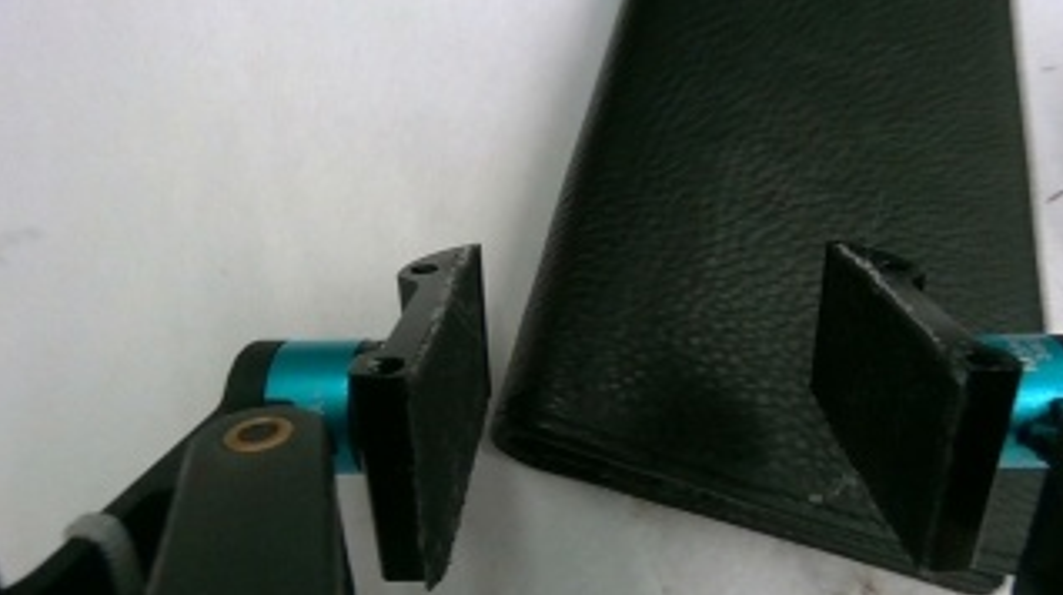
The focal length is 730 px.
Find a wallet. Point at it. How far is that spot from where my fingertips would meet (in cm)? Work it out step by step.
Where the fingertips would meet: at (652, 382), depth ≈ 11.2 cm
Wallet: at (803, 122), depth ≈ 14.6 cm
Forward = object depth − fingertip depth = 14.6 − 11.2 = 3.4 cm
Right of the fingertips ≈ 3.3 cm
Down from the fingertips ≈ -5.0 cm
Total distance = √(forward² + right² + down²) = √(3.4² + 3.3² + (-5.0)²) = 6.9 cm
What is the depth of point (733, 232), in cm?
13.1
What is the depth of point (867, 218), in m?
0.134
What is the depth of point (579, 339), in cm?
11.5
